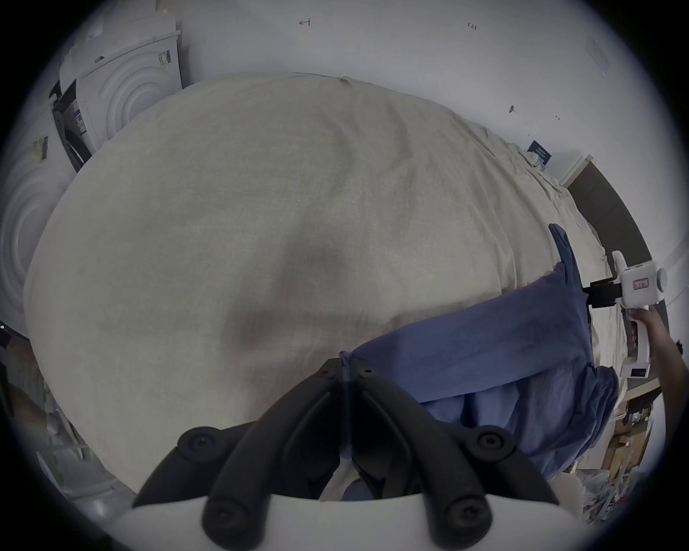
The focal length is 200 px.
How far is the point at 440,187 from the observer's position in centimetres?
23.0

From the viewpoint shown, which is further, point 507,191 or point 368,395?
point 507,191

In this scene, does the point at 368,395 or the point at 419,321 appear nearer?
the point at 368,395

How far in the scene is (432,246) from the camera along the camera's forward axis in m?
0.18

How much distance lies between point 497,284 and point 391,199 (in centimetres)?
14.7

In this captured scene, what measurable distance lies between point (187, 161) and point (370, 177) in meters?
0.24

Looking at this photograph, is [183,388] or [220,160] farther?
[220,160]

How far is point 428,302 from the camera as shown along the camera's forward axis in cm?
15.6

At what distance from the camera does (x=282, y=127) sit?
0.24 m

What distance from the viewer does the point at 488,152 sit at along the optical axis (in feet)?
1.26

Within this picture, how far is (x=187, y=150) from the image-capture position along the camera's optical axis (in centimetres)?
19.7

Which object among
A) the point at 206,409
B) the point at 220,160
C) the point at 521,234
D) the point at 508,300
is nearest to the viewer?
the point at 206,409

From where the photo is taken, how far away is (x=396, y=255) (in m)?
0.17

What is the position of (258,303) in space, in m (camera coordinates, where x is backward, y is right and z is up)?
(-0.133, -0.060, -0.019)

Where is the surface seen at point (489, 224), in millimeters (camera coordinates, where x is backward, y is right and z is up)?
(-220, 191, 68)

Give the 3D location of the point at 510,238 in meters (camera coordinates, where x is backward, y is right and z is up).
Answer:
(-0.222, 0.233, 0.053)

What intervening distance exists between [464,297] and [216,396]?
0.691 feet

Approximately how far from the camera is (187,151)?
0.20m

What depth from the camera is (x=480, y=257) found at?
18.9cm

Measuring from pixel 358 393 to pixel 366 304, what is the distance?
0.07 m

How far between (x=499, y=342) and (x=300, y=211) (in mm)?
204

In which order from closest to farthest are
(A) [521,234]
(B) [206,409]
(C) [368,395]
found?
(C) [368,395], (B) [206,409], (A) [521,234]

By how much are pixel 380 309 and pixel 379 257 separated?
0.04 meters
